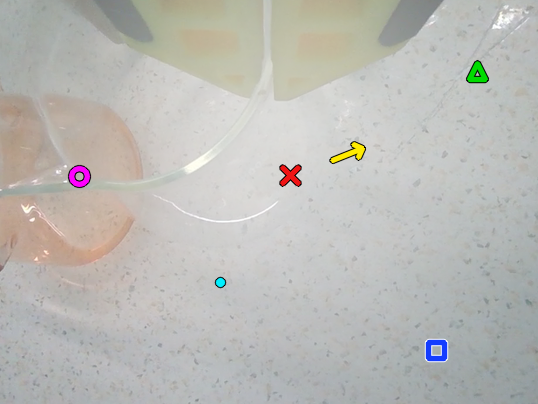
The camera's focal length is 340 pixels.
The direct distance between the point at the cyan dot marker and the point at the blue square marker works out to 11.8 centimeters.
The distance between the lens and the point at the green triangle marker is 16.2 centimeters.
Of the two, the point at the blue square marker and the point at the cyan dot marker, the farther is the point at the cyan dot marker.
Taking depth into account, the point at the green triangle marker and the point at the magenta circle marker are 22.3 centimeters apart.
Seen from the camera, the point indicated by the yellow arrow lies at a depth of 17.7 centimeters.
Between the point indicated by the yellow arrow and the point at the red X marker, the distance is 4.0 centimeters.
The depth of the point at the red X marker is 18.7 centimeters.
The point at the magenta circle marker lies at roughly 20.3 centimeters from the camera.
